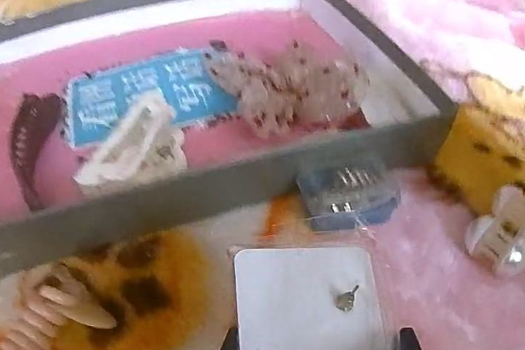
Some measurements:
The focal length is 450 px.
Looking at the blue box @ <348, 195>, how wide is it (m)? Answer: 0.033 m
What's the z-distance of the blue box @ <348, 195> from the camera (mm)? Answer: 217 mm
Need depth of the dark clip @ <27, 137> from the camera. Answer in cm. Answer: 20.0 cm
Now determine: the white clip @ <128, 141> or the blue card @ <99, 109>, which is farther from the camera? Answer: The blue card
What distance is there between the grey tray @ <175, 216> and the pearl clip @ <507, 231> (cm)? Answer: 16.6 cm
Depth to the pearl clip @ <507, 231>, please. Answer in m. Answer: 0.214 m
